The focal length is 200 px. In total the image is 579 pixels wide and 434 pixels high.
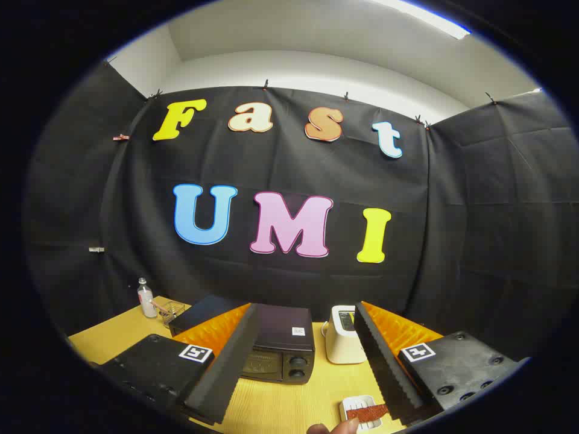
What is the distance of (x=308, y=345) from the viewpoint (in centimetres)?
31.4

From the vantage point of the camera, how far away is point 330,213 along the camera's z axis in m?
0.903

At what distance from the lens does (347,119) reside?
960mm

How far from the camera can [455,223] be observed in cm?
79.1

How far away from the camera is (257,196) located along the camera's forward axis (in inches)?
34.70

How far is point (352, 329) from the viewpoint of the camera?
0.427m

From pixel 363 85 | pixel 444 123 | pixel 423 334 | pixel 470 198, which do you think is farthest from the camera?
pixel 363 85

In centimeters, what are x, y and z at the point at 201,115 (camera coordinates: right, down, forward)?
(-50.4, -65.2, 88.7)

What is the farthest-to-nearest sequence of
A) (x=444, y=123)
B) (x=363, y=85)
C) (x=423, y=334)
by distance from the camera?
1. (x=363, y=85)
2. (x=444, y=123)
3. (x=423, y=334)

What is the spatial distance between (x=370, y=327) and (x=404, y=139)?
1.272 m

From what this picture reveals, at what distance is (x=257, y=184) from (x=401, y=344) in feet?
2.894

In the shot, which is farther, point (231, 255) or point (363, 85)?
point (363, 85)

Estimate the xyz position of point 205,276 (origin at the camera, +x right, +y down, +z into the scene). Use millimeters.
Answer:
(-392, 308, 819)

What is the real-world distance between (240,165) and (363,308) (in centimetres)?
89.4

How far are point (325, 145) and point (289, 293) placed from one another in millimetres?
844

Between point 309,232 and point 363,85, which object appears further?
point 363,85

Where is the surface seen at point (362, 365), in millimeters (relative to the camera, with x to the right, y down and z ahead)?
(198, 494, 381)

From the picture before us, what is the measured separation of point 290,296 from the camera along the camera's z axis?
84.0 cm

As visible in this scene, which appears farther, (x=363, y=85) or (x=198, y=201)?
(x=363, y=85)

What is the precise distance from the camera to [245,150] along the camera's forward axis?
2.933ft

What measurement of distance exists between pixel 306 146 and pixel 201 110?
666 millimetres

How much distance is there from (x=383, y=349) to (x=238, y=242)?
2.743 ft

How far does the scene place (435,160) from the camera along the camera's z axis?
3.107ft
